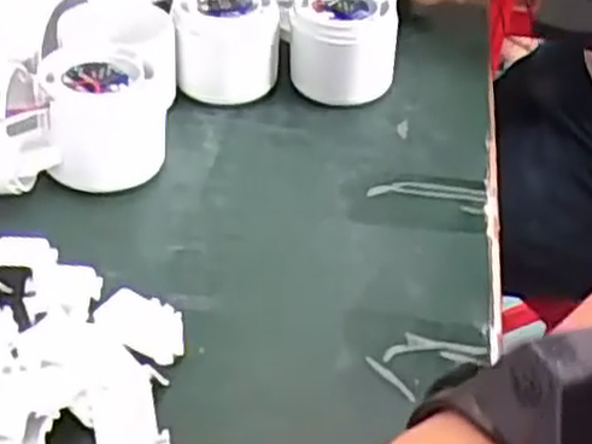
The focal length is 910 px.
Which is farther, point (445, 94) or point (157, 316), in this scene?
point (445, 94)

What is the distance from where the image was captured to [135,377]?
1.128 feet

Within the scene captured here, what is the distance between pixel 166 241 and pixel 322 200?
0.077m

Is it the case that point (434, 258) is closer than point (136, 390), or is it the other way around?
point (136, 390)

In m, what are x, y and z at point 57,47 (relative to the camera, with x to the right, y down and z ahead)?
(-0.118, -0.086, 0.456)

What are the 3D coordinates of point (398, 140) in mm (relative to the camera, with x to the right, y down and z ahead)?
(55, -43, 484)

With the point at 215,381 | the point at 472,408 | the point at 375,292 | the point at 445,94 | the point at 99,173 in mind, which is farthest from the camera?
the point at 445,94

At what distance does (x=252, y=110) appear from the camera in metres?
0.507

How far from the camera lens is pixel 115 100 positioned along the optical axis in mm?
420

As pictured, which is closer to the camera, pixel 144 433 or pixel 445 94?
pixel 144 433

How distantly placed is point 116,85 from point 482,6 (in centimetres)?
28.3

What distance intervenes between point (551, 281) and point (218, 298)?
1.593 feet

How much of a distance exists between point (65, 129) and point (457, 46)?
0.955ft

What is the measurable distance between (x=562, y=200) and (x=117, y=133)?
0.470 m

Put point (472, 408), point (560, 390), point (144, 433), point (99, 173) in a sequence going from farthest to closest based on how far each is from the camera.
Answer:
point (99, 173) → point (144, 433) → point (472, 408) → point (560, 390)

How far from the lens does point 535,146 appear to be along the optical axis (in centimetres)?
79.0

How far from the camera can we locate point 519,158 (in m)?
0.787

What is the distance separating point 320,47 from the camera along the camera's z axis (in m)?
0.482

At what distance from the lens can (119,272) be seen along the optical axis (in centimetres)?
40.1

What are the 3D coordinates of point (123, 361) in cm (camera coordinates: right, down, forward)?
(-6.4, 5.1, 34.7)

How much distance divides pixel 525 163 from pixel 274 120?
13.92 inches

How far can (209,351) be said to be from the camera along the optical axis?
1.198 feet

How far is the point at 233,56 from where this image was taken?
49.1cm
